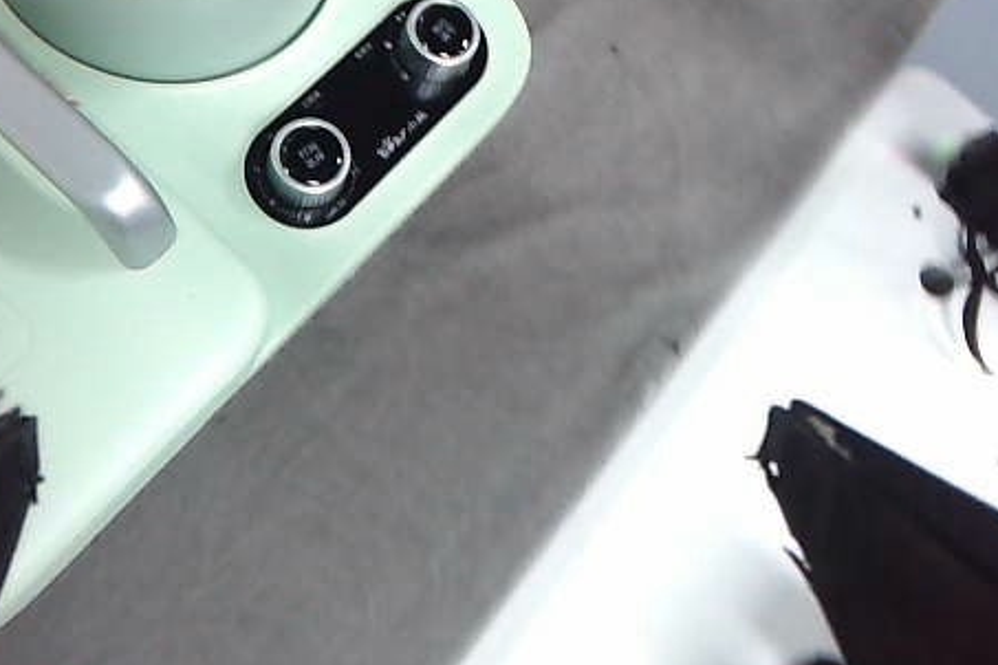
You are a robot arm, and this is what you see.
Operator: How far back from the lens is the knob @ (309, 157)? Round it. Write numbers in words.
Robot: sixteen inches
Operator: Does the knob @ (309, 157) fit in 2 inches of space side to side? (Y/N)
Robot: Y
